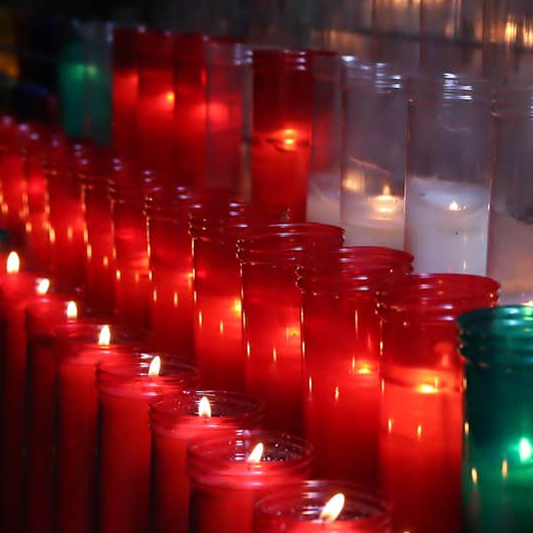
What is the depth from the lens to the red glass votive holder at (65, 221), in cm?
204.4
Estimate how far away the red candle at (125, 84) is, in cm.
227.0
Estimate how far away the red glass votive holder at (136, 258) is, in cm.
186.7
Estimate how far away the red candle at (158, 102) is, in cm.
217.1
